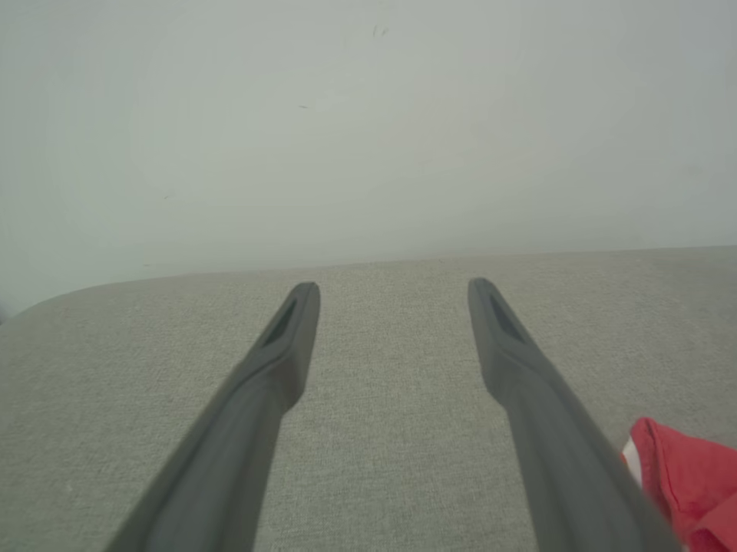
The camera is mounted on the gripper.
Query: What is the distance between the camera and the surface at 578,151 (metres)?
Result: Maybe 0.556 m.
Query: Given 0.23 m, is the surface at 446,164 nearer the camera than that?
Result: no
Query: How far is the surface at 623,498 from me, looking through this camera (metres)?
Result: I'd say 0.049 m.
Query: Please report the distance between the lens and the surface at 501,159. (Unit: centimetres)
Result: Close to 56.0 cm.
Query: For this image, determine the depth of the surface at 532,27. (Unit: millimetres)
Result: 471 mm from the camera.
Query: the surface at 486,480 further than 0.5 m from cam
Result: no
